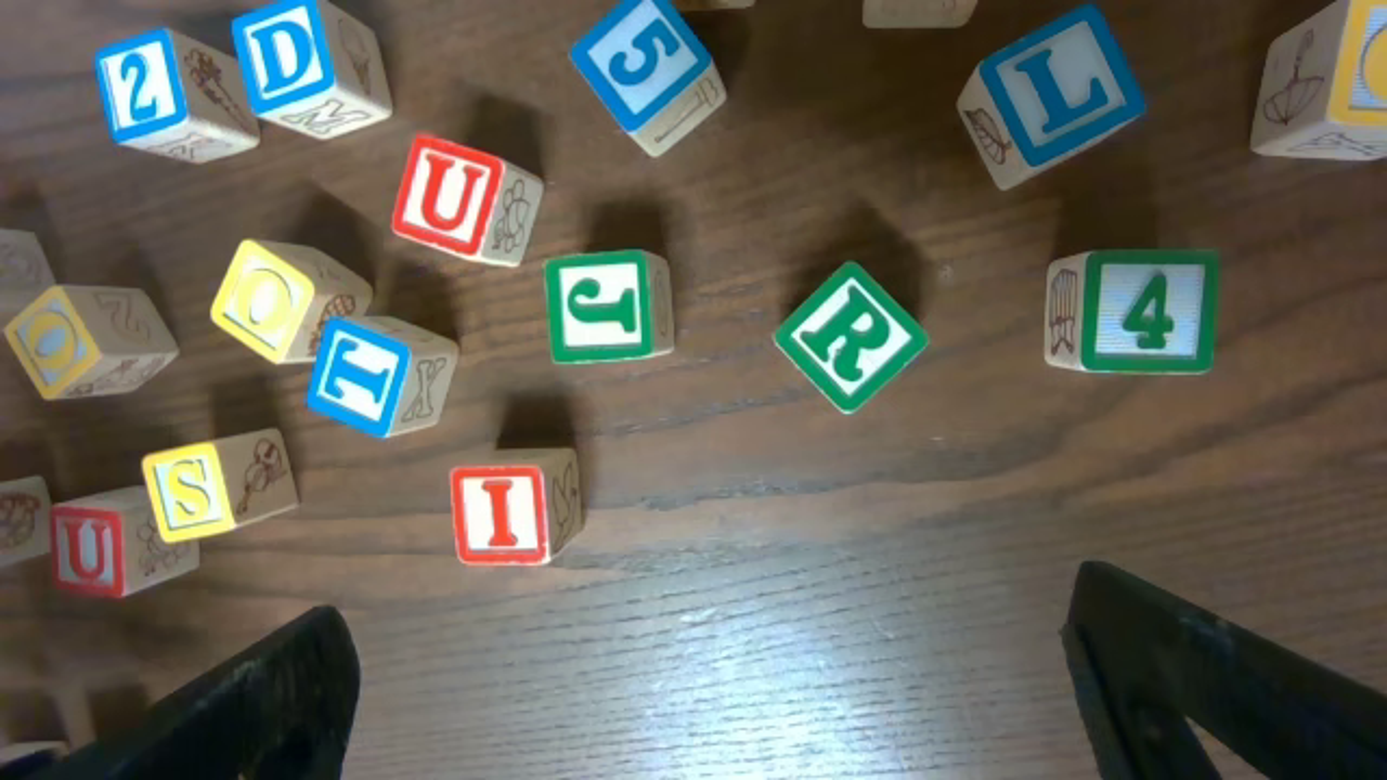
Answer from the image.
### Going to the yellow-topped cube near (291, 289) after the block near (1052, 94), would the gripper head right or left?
left

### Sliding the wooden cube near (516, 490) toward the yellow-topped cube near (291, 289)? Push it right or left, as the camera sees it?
left

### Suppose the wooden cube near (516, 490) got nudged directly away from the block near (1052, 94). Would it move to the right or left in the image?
left

